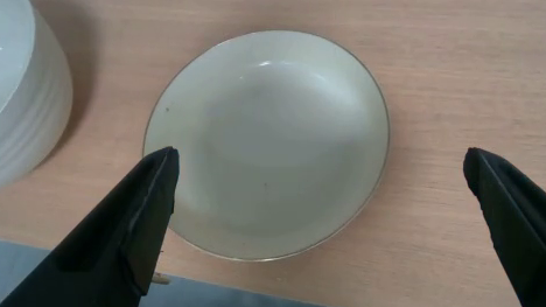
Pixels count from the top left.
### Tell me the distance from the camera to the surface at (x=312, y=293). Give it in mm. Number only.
200

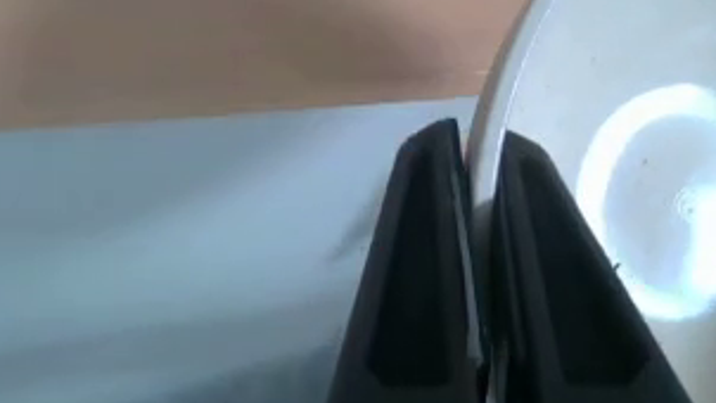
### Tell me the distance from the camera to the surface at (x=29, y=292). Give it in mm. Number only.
399

